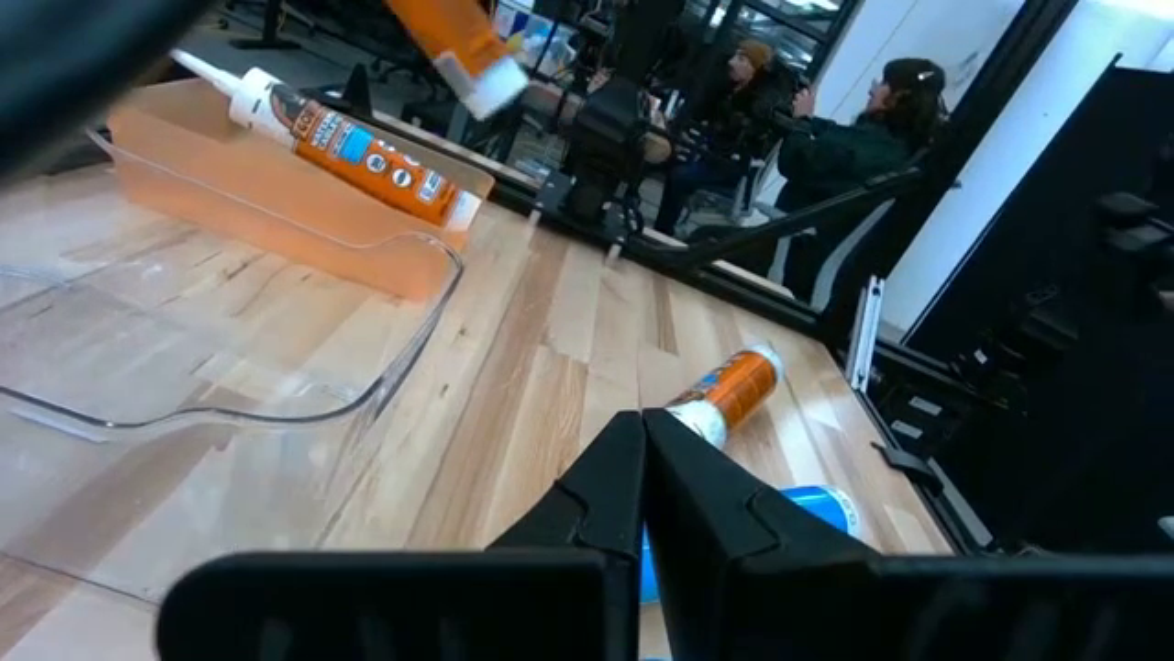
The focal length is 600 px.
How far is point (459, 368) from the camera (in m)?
0.417
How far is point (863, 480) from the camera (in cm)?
53.0
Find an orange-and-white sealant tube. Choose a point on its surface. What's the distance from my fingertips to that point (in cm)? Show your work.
Where the fingertips would meet: pixel (647, 440), depth ≈ 11.0 cm
Orange-and-white sealant tube: pixel (327, 138), depth ≈ 43.8 cm
Ahead = object depth - fingertip depth = 43.8 - 11.0 = 32.8 cm
Right of the fingertips ≈ -20.6 cm
Down from the fingertips ≈ -16.5 cm
Straight-line distance = sqrt(ahead^2 + right^2 + down^2) = sqrt(32.8^2 + (-20.6)^2 + (-16.5)^2) = 42.1 cm
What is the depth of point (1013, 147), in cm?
293.2
